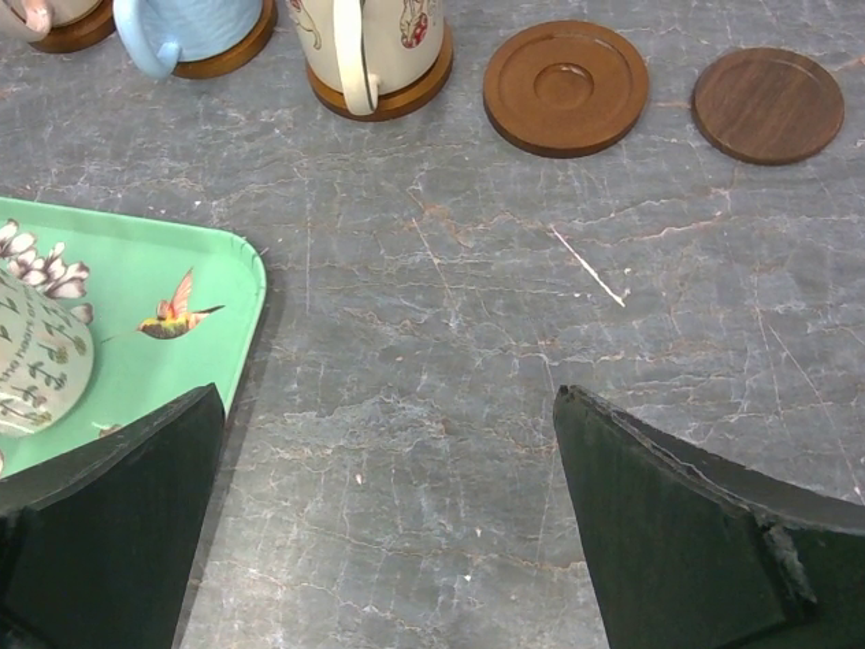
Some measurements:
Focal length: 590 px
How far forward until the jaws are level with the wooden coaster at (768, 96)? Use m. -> The approach depth from the fingertips to the wooden coaster at (768, 96) is about 0.277 m.
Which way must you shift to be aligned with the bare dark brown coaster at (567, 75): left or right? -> To grasp the bare dark brown coaster at (567, 75), the jaws have to slide right.
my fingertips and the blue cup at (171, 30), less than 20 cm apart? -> No
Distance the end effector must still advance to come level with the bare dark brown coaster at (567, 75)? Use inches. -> The gripper's remaining advance to be level with the bare dark brown coaster at (567, 75) is 12.3 in.
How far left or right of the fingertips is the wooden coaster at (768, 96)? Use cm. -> To line the gripper up with the wooden coaster at (768, 96), it needs to move 24.5 cm right.
